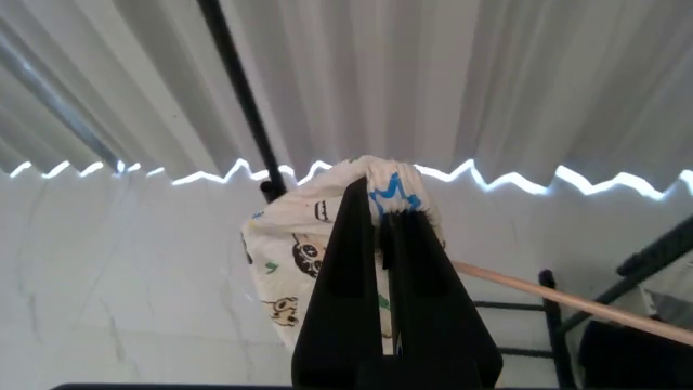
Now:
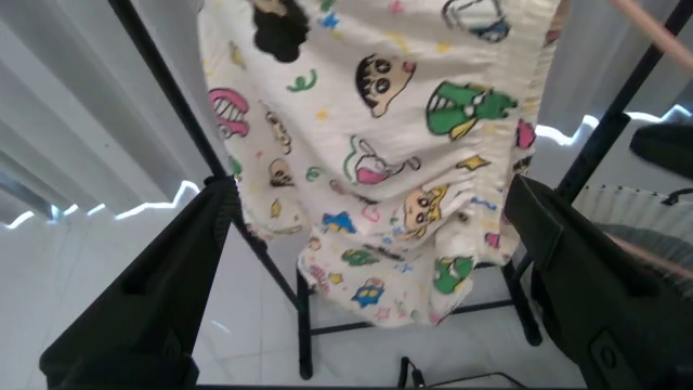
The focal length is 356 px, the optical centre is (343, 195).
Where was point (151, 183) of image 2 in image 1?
[207, 156]
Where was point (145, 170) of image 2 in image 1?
[206, 144]
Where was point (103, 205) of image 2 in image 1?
[162, 168]
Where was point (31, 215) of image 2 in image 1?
[101, 166]
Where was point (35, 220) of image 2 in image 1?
[103, 171]
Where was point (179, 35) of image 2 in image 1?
[260, 21]
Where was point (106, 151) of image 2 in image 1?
[173, 120]
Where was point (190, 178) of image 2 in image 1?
[244, 157]
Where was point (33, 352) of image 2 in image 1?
[83, 294]
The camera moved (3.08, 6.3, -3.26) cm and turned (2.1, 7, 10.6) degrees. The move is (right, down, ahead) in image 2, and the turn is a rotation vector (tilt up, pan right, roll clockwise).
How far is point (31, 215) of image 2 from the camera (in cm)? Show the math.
Same point in image 1: (101, 166)
Lens distortion: small
Corrected for the turn = (101, 166) rotated by (-2.1, -7, -10.6) degrees = (31, 231)
Disparity in y = 231 − 215 = 16 px
Pixels from centre = 231 − 195 = 36 px
Depth = (focal length × move down − pixels from centre × move ahead) / disparity = (356 × 6.3 − 36 × (-3.26)) / 16 = (2242.8 − (-117.36)) / 16 = 2360.16 / 16 = 147.5 cm
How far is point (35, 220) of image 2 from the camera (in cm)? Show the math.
Same point in image 1: (103, 171)
Lens distortion: small
Corrected for the turn = (103, 171) rotated by (-2.1, -7, -10.6) degrees = (35, 236)
Disparity in y = 236 − 220 = 16 px
Pixels from centre = 236 − 195 = 41 px
Depth = (focal length × move down − pixels from centre × move ahead) / disparity = (356 × 6.3 − 41 × (-3.26)) / 16 = (2242.8 − (-133.66)) / 16 = 2376.46 / 16 = 148.5 cm
